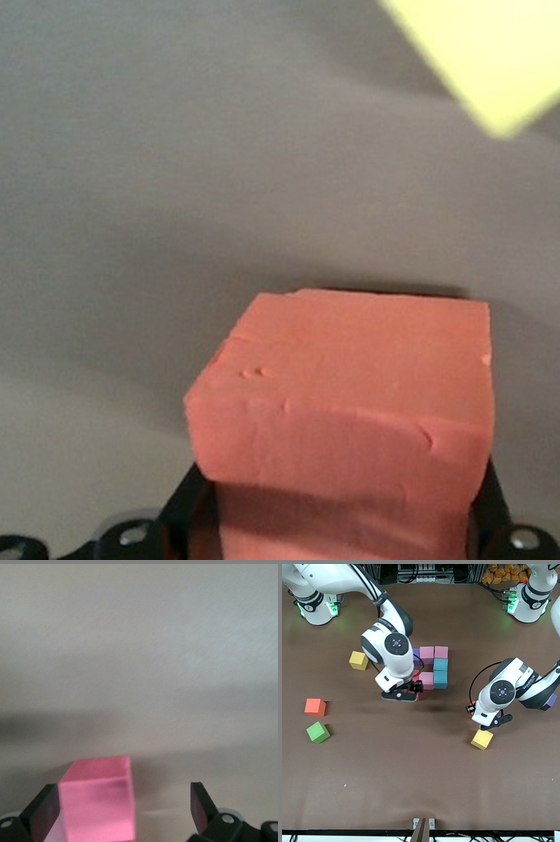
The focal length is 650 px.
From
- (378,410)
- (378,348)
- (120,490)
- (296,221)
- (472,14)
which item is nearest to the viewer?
(472,14)

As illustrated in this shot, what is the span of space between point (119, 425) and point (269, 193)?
96mm

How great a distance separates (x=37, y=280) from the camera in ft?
0.692

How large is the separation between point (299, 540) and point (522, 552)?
50 mm

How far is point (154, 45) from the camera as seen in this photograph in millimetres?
176

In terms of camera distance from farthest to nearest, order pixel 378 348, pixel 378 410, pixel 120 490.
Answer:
pixel 120 490 → pixel 378 348 → pixel 378 410

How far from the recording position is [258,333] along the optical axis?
158 millimetres

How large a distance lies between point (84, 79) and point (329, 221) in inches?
3.02

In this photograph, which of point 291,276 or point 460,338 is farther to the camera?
point 291,276

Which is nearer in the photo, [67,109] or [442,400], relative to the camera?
[442,400]

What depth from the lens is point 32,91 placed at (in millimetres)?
189

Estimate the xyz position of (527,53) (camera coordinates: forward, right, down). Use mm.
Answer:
(100, 41, -37)

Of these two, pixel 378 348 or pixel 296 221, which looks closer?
pixel 378 348

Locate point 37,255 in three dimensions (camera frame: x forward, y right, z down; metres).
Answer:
(0.208, -0.071, -0.008)

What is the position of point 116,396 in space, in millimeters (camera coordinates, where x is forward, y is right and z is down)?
(220, -51, 37)

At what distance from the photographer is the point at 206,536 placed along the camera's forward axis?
142mm

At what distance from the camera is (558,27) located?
3.85 inches

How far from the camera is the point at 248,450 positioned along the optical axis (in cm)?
13.5

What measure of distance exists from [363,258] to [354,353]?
0.043 meters

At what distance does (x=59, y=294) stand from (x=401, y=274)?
10.5cm

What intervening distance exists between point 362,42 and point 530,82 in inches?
2.71

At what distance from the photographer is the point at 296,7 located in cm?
16.3

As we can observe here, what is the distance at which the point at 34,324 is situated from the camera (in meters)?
0.217
